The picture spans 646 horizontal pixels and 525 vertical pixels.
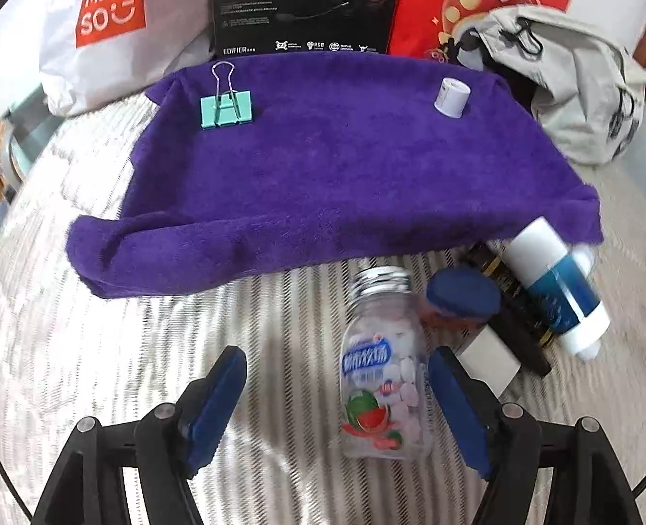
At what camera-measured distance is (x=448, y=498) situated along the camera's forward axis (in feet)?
0.323

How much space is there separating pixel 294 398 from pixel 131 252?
101mm

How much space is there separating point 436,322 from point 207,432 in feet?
0.381

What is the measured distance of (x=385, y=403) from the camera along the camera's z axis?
3.64 inches

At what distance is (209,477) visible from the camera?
0.335 ft

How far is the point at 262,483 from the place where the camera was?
0.338 ft

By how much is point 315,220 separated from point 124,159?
0.197m

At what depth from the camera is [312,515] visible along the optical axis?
96mm

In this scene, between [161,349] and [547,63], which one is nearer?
[161,349]

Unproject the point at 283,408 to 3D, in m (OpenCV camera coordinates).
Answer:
(-0.019, 0.065, 0.122)

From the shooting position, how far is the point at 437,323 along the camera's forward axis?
0.140 m

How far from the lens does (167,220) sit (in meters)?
0.140

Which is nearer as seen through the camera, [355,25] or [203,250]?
[203,250]

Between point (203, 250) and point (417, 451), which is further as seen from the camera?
point (203, 250)

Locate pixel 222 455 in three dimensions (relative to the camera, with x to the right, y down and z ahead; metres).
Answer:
(-0.047, 0.087, 0.108)

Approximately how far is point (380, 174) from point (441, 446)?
168 millimetres

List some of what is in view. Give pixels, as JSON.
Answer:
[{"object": "white shopping bag", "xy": [114, 9]}]

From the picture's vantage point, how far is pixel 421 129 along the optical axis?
22.6cm
